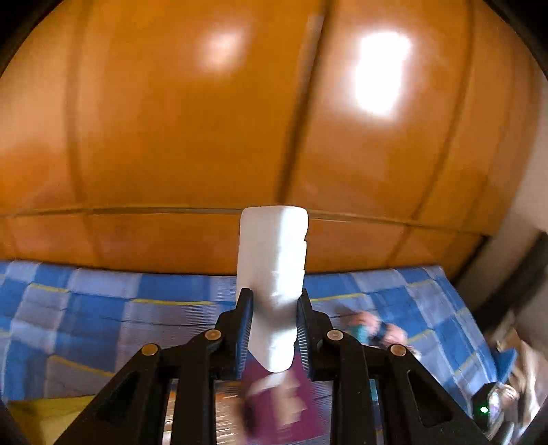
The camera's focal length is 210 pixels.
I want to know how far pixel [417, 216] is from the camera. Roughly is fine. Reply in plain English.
Approximately 48 cm.

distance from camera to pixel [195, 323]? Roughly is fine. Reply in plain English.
33 cm, roughly.

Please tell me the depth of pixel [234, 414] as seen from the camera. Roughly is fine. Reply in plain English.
Around 16 cm.

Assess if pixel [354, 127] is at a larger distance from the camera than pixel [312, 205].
No

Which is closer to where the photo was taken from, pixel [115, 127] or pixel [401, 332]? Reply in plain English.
Pixel [115, 127] is closer to the camera.

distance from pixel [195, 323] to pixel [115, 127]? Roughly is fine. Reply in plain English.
Looks like 35 cm.

